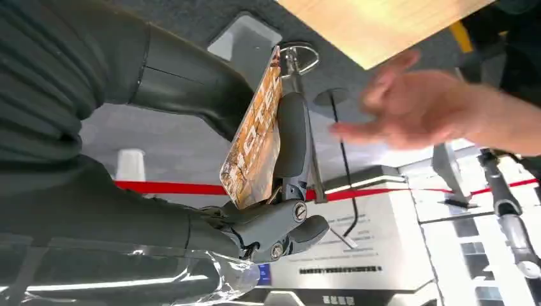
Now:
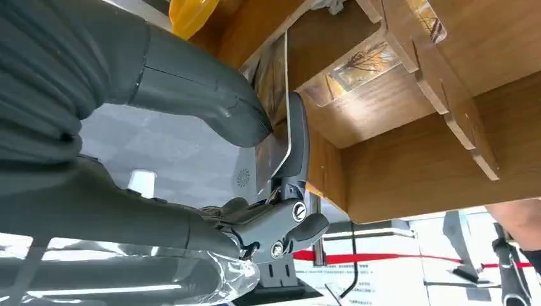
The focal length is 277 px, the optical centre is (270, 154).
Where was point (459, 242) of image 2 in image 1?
[449, 175]
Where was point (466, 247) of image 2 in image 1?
[456, 178]
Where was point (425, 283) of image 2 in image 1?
[419, 222]
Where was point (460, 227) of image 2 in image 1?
[448, 161]
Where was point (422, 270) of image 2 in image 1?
[414, 209]
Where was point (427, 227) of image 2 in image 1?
[416, 171]
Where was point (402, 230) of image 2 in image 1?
[393, 177]
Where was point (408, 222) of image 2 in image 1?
[398, 169]
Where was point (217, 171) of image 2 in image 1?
[206, 138]
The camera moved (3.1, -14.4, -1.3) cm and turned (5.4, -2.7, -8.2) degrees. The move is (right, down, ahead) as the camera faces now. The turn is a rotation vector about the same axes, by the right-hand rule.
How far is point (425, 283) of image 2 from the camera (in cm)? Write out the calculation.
In image 1: (419, 222)
Lens distortion: small
With the camera's turn undone = (419, 222) rotated by (-5.4, 2.7, 8.2) degrees = (428, 276)
Shift in y = 276 − 283 = -7 px, too small to triangulate
Depth by eye ≈ 519.4 cm
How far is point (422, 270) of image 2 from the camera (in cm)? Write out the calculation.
In image 1: (414, 209)
Lens distortion: small
With the camera's turn undone = (414, 209) rotated by (-5.4, 2.7, 8.2) degrees = (423, 261)
Shift in y = 261 − 270 = -9 px, too small to triangulate
Depth by eye ≈ 524.9 cm
